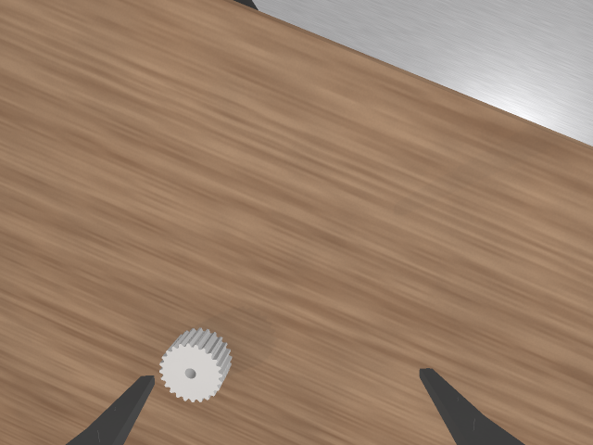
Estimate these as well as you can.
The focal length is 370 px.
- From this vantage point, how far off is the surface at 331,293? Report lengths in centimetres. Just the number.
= 18.9
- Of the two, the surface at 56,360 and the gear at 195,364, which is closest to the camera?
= gear at 195,364
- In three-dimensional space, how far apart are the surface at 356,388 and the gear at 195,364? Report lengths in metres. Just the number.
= 0.086
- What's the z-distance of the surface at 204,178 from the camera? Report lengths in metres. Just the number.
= 0.185
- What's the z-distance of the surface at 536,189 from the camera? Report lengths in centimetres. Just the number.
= 16.7
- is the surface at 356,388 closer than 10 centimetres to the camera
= no
